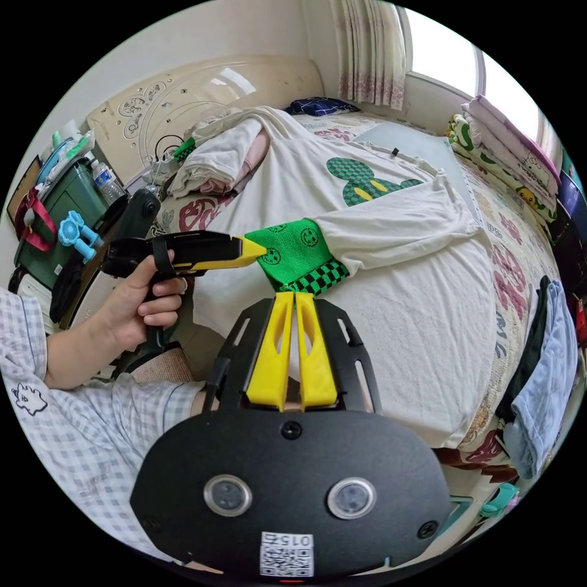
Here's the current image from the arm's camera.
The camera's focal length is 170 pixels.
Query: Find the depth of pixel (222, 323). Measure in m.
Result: 0.31 m
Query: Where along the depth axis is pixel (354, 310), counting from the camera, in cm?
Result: 29 cm
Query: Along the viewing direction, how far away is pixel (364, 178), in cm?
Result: 44 cm
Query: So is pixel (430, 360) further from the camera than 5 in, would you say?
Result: yes
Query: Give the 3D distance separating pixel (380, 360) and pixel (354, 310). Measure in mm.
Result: 94 mm
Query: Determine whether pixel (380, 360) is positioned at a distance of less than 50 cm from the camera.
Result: yes
